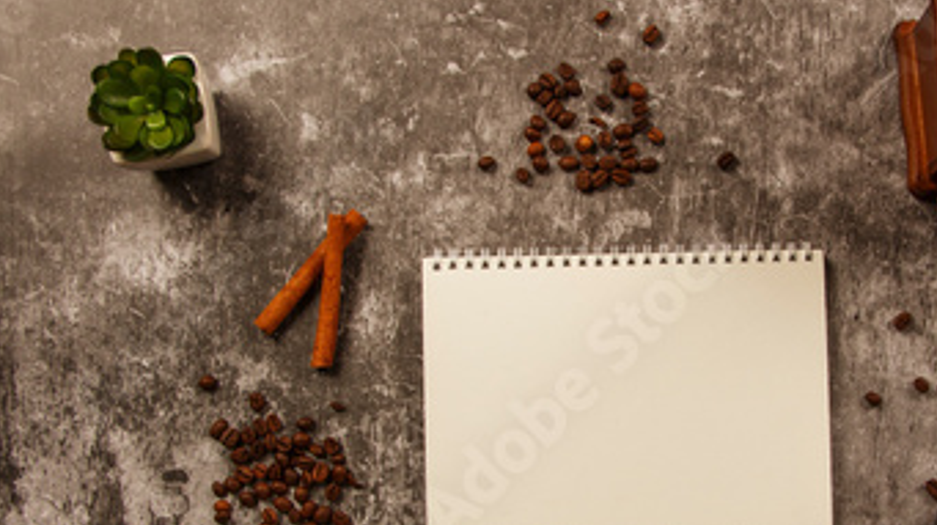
Question: How far back from the lens is the spiral notebook?
Answer: Approx. 64.6 cm

Question: So how far away from us is the cinnamon stick @ (x=333, y=287) in this picture?
Answer: Approx. 63.7 cm

Question: Point (x=471, y=138) is how far from the camera?
Answer: Approx. 65.7 cm

Question: Estimate depth: point (x=732, y=438).
Answer: Approx. 64.6 cm

Question: What's the depth to point (x=506, y=130)?
Answer: Approx. 65.8 cm

